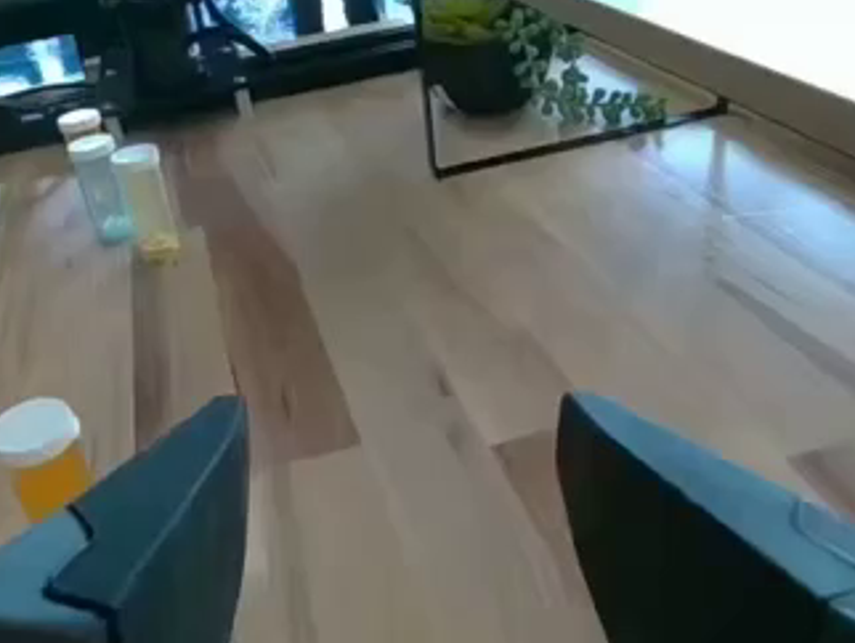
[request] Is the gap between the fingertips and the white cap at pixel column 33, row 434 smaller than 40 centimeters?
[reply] yes
